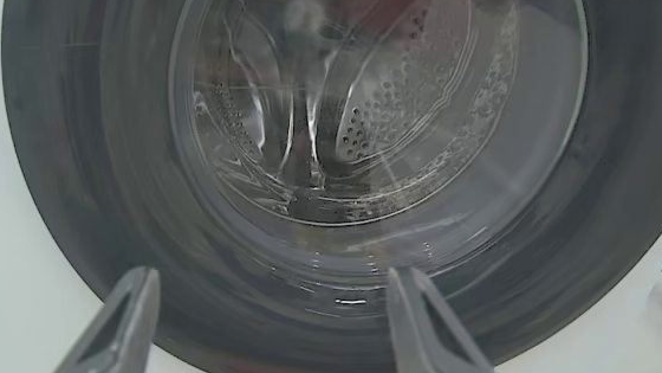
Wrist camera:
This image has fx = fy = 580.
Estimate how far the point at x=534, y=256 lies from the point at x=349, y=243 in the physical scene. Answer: 153mm.
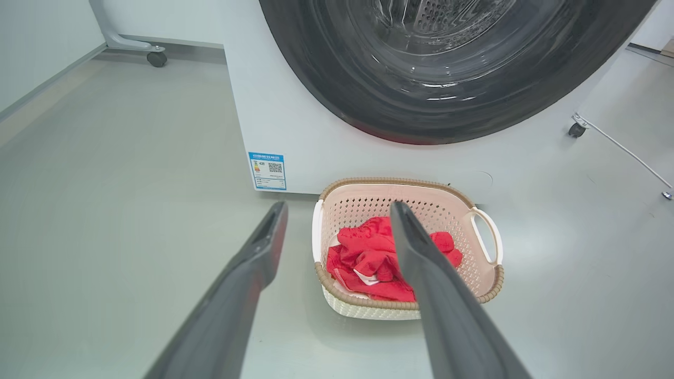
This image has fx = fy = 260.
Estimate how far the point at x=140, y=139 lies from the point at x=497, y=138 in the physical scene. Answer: 860mm.
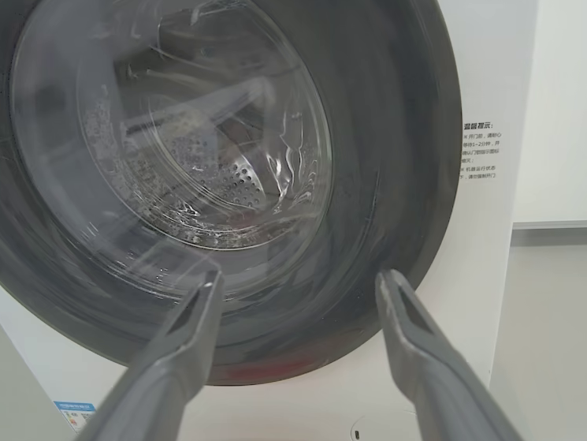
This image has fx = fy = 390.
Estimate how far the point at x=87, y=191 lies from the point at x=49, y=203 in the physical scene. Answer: 39mm.
